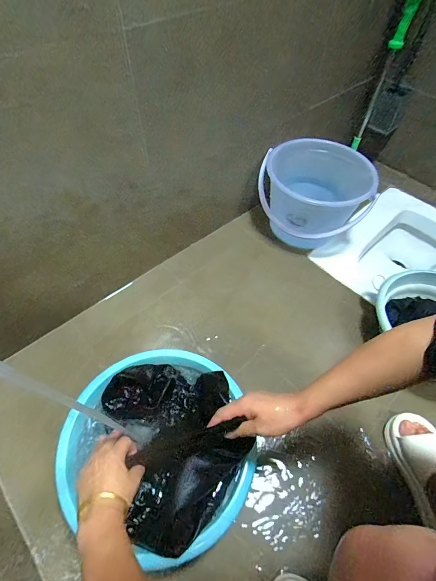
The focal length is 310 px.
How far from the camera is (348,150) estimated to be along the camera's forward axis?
92.0 centimetres

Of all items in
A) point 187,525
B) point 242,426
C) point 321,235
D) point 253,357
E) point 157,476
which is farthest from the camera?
point 321,235

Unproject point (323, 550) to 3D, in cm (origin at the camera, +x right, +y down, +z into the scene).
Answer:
(18.7, 46.2, 55.6)

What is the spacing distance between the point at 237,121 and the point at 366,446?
0.799 m

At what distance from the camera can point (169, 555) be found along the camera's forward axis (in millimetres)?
465

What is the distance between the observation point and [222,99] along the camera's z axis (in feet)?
2.263

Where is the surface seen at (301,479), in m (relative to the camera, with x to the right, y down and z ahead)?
(0.169, 0.381, 0.631)

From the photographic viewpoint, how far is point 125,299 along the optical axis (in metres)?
0.865

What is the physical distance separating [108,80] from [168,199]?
33.2 centimetres

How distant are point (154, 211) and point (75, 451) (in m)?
0.585

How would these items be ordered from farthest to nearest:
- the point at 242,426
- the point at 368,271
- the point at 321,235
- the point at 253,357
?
the point at 368,271 → the point at 321,235 → the point at 253,357 → the point at 242,426

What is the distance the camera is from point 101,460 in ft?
1.512

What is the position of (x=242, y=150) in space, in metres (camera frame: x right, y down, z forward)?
(0.065, -0.377, 0.841)

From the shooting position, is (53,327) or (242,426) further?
(53,327)

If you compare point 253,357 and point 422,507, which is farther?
point 253,357

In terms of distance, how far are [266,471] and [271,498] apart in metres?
0.047

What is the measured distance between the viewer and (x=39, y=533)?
58.0cm

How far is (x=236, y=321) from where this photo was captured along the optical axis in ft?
2.840

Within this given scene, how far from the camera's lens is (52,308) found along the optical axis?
0.783 m

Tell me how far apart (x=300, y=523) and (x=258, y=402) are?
1.050 feet

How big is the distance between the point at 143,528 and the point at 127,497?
0.113 meters

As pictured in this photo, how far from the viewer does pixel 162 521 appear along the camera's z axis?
1.631 feet
